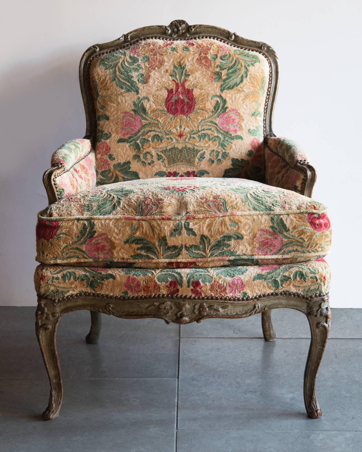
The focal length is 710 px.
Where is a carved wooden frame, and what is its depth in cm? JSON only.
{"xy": [174, 302], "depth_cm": 165.6}
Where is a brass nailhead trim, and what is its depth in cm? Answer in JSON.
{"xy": [186, 297], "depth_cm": 164.5}
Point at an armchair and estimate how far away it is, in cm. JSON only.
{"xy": [181, 196], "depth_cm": 168.7}
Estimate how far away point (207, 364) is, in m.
2.01
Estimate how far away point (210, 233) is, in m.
1.64
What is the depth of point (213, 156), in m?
2.16
